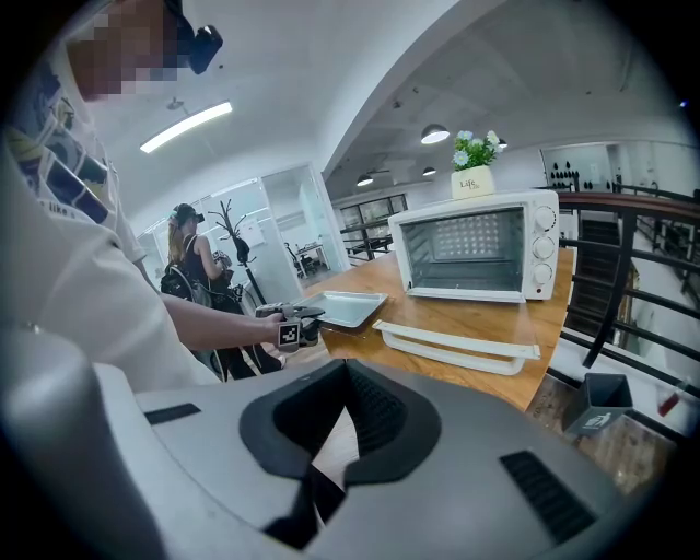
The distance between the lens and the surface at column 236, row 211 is 2.33 m.
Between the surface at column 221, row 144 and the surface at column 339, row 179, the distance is 3.15 m.
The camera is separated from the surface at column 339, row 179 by 4.33 m.
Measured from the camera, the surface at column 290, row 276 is 2.90 m away.
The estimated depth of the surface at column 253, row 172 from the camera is 2.25 m.
